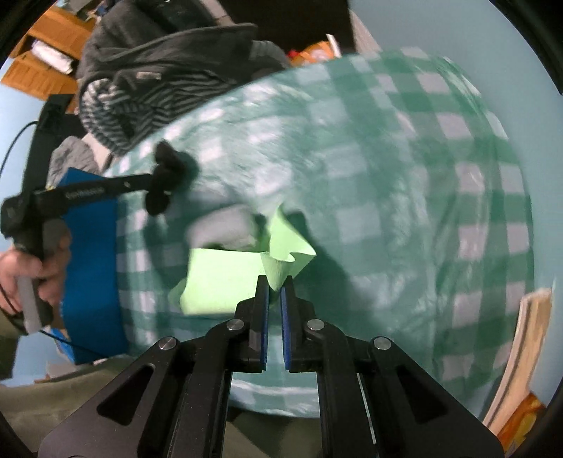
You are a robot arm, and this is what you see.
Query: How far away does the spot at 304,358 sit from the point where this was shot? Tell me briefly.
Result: I'd say 2.5 inches.
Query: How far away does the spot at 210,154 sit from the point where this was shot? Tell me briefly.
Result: I'd say 9.1 inches.
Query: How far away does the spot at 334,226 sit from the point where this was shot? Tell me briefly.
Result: I'd say 6.7 inches.
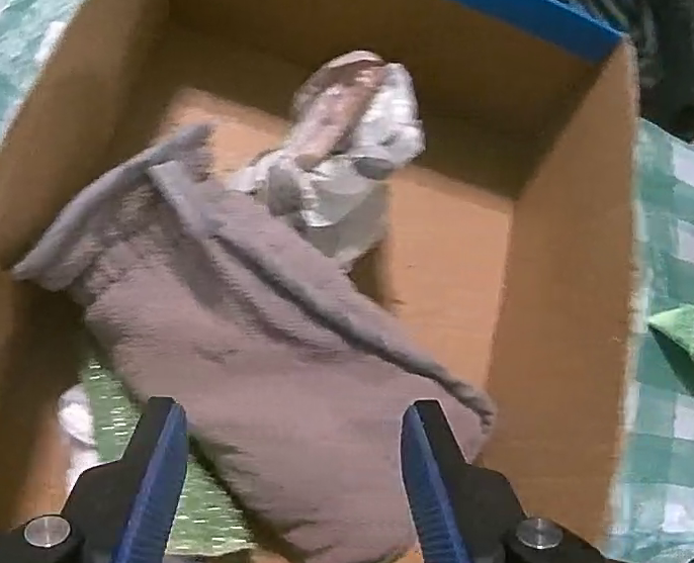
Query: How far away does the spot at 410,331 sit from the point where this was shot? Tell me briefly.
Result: I'd say 12.2 inches.
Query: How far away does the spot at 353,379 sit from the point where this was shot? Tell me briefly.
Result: I'd say 9.9 inches.
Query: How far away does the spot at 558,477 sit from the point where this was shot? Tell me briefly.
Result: I'd say 8.8 inches.
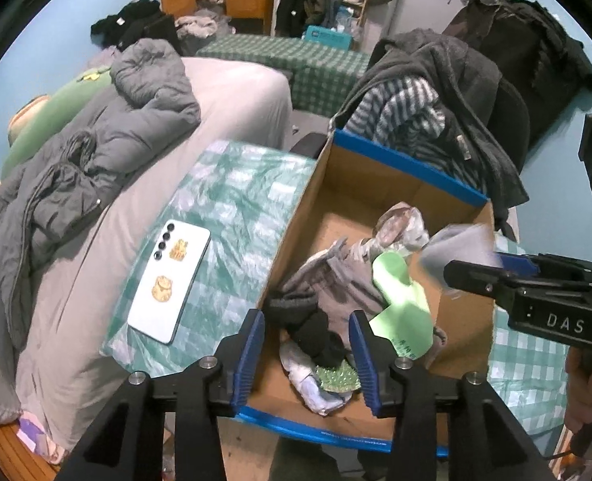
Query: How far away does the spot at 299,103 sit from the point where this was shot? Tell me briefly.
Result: I'd say 57.0 inches.
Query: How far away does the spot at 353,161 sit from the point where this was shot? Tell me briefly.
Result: I'd say 11.8 inches.
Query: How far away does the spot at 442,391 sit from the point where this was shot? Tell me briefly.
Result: I'd say 2.4 inches.
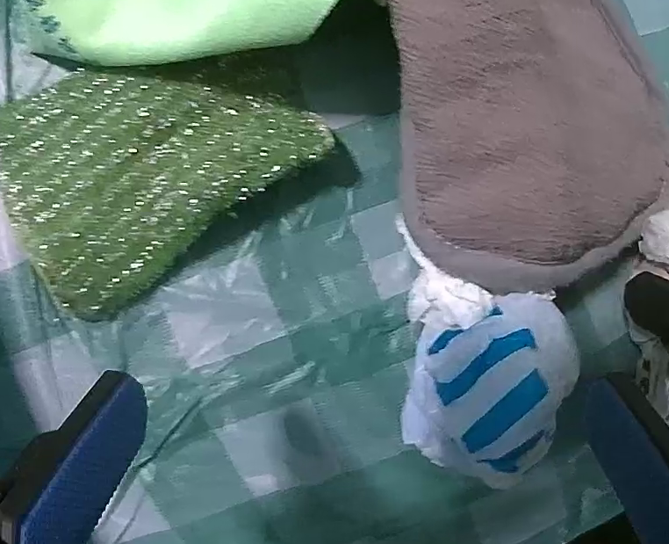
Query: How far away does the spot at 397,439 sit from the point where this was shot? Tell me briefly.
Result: I'd say 7.0 inches.
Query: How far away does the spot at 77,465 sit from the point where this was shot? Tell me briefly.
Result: I'd say 3.2 inches.
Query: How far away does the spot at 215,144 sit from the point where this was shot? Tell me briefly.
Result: I'd say 6.2 inches.
